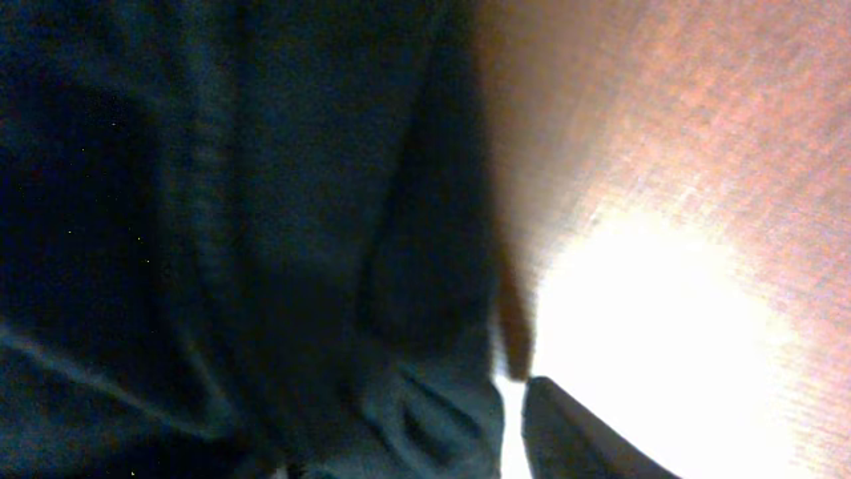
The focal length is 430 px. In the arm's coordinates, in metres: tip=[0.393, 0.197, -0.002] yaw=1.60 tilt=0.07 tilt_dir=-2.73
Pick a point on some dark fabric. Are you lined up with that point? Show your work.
Dark fabric: at (246, 272)
Spot straight below the gripper: (420, 396)
Offset right in the picture: about -0.035 m
Offset up in the picture: about 0.029 m
Picture right, in the arm's axes = (cos(yaw), sin(yaw)) = (cos(1.60), sin(1.60)) = (-0.029, 1.000)
Picture up, in the arm's axes = (-sin(yaw), cos(yaw)) = (-1.000, -0.029)
Move = offset right * picture right + offset up * picture up = -0.035 * (-0.029, 1.000) + 0.029 * (-1.000, -0.029) = (-0.028, -0.036) m
New position = tip + move = (0.393, 0.197) + (-0.028, -0.036) = (0.365, 0.161) m
Distance to move = sqrt((-0.028)^2 + (-0.036)^2) = 0.046 m
Lined up (within 0.02 m)? 0.046 >= 0.02, so no
